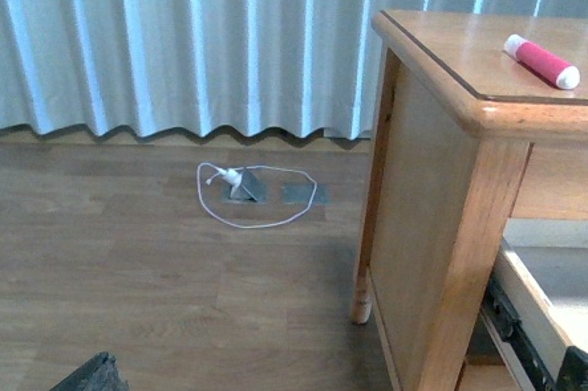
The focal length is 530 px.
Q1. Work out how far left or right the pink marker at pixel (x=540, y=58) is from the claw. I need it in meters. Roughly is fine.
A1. Looks like 0.18 meters right.

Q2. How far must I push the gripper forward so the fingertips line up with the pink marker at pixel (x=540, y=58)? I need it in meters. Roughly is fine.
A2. That'd be 0.34 meters.

